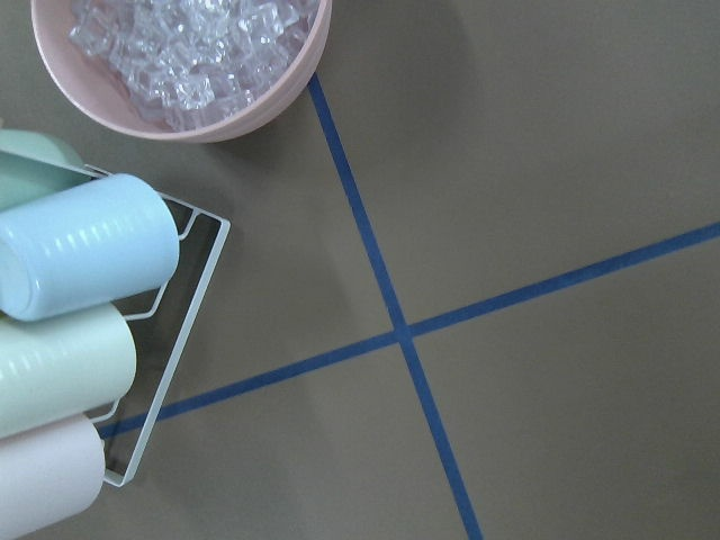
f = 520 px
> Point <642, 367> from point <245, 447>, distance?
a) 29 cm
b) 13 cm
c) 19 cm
a
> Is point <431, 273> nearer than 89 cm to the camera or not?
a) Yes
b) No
a
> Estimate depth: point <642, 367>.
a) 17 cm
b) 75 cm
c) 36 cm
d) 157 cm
c
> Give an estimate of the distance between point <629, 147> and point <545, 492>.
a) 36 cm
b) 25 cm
b
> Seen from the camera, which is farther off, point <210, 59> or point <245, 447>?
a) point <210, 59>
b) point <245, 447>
b
